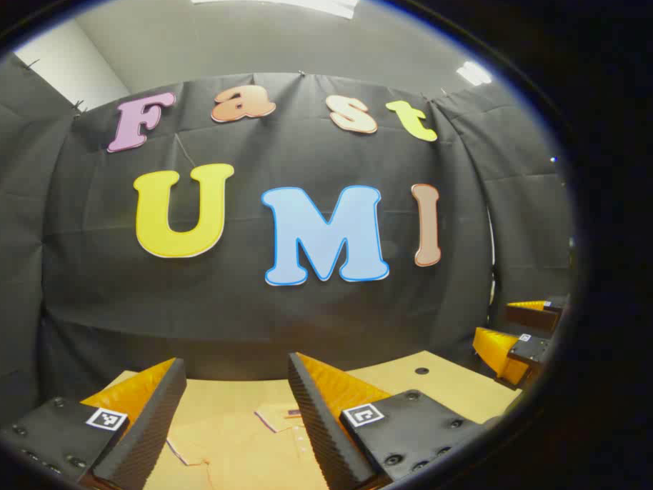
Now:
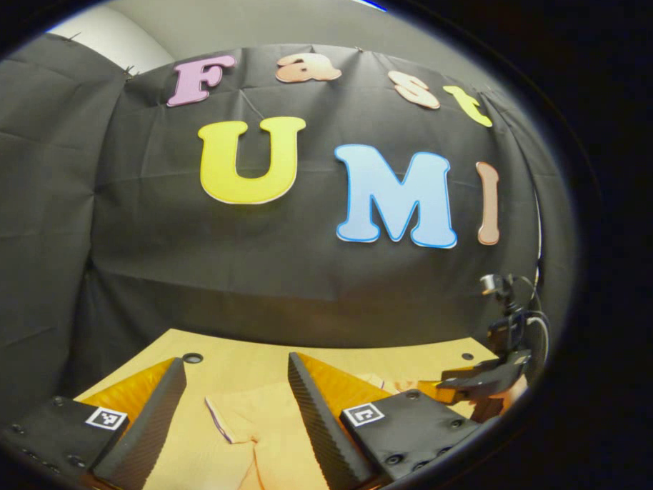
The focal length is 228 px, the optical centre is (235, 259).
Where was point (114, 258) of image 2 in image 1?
[66, 306]
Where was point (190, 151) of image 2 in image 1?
[127, 201]
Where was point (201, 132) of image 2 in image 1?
[136, 183]
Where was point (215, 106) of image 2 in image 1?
[151, 152]
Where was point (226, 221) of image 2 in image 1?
[164, 271]
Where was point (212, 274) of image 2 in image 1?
[154, 322]
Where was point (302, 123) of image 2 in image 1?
[230, 170]
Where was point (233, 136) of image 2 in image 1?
[166, 188]
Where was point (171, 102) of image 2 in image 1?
[111, 148]
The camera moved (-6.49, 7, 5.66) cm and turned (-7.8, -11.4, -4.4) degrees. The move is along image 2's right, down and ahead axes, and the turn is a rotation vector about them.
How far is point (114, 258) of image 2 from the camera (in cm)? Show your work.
Match in image 1: (66, 306)
Lens distortion: too large to triangulate
Depth ≈ 82.5 cm
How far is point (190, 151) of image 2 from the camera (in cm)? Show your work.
Match in image 1: (127, 201)
Lens distortion: too large to triangulate
Depth ≈ 73.1 cm
